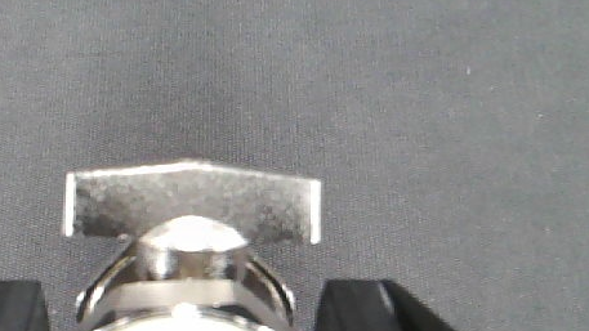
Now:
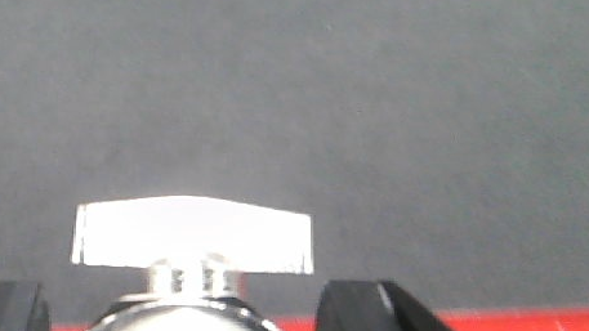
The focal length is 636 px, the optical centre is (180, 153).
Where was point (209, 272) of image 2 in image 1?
moved
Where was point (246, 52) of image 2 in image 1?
out of view
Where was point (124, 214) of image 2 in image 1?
moved
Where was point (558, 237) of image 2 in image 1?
out of view
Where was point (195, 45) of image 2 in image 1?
out of view
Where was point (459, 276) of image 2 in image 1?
out of view
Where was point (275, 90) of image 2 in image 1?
[344, 57]
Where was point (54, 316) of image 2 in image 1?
out of view
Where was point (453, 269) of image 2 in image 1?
out of view
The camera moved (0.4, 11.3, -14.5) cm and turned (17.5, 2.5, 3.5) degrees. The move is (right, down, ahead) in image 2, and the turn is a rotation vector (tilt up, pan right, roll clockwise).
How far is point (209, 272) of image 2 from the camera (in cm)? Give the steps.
Match in image 1: it moved, so can't triangulate
Depth by eye ≈ 12.5 cm
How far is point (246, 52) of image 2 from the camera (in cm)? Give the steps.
Match in image 1: out of view, so can't triangulate
Depth by eye ≈ 58.0 cm
